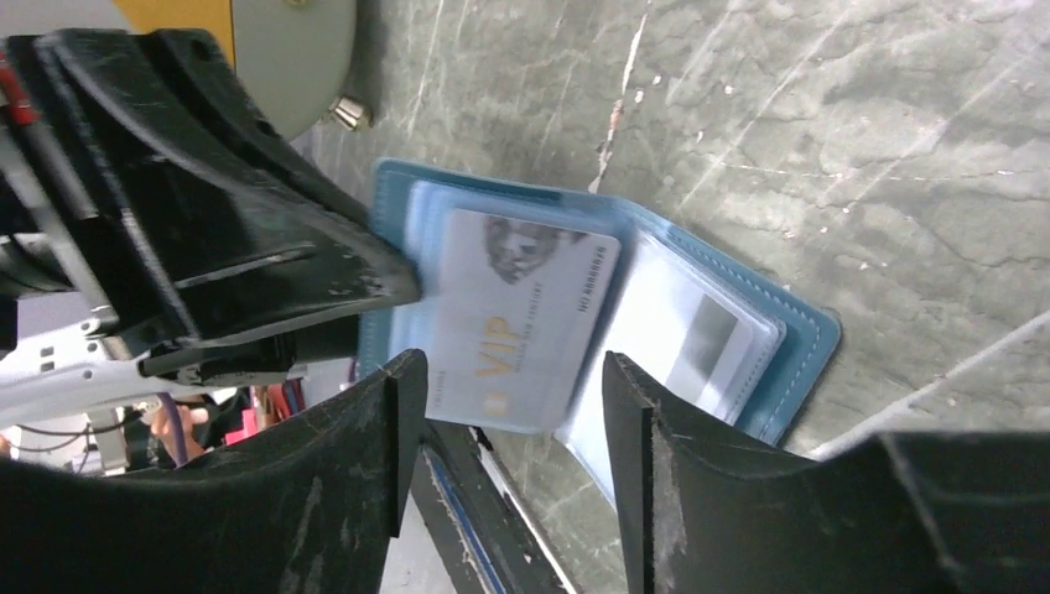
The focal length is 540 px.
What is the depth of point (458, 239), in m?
0.17
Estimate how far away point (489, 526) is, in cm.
30.5
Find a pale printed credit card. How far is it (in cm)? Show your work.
Position in the image: (523, 271)
Edges: (434, 311), (589, 339)
Size in pixels = sqrt((589 - 434)^2 + (339 - 311)^2) = 158 px
Physical size: about 5.3 cm
Depth = focal length * physical size / size in pixels = 540 * 5.3 / 158 = 18.1 cm
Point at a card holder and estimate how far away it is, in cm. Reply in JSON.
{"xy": [778, 333], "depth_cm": 13.5}
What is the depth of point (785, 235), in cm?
14.0
